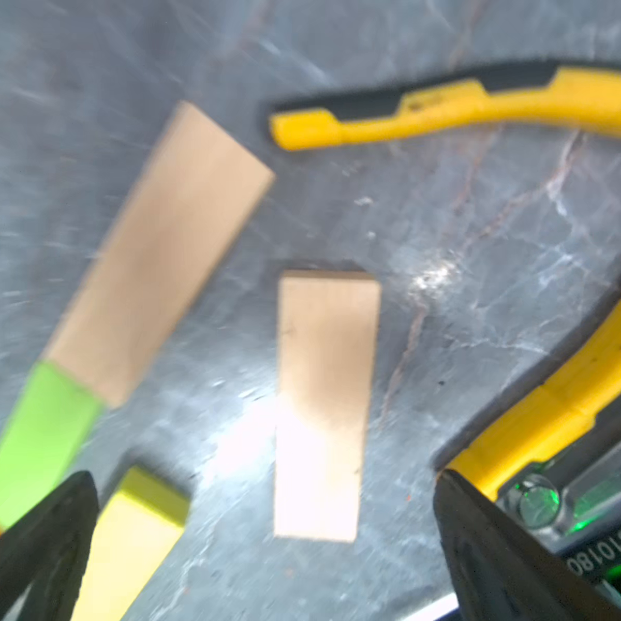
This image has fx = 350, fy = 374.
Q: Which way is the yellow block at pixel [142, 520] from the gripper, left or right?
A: left
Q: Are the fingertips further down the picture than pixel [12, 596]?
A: No.
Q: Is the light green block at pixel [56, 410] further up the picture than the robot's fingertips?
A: Yes.
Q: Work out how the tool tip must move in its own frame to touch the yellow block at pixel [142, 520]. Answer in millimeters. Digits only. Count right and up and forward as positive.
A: (-48, -42, 21)
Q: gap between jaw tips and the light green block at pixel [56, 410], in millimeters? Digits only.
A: 83
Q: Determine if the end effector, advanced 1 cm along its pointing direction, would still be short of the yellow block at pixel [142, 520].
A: Yes.
